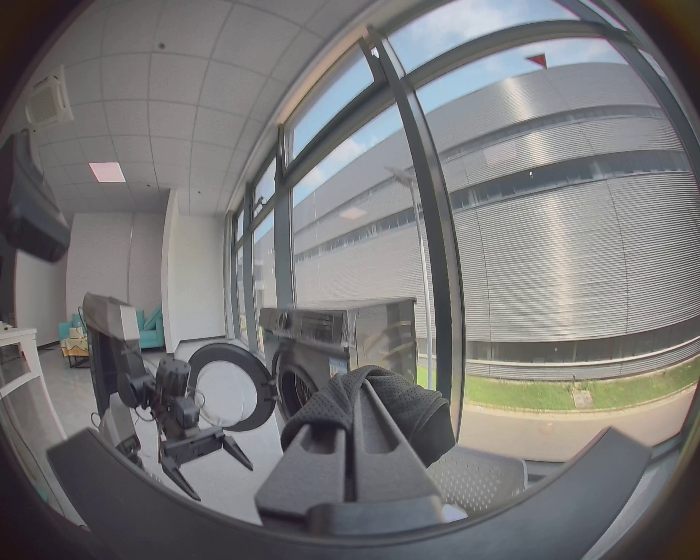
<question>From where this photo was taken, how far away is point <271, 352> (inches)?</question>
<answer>Approximately 31.8in.</answer>
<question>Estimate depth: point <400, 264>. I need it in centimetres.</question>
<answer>Maybe 99.1cm.</answer>
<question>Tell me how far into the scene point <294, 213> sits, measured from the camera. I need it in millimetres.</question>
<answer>It's 1912mm away.</answer>
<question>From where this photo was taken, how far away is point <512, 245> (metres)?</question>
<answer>0.582m from the camera.</answer>
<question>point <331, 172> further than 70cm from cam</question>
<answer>yes</answer>
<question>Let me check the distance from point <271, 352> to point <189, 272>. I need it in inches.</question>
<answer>Approximately 169.9in.</answer>
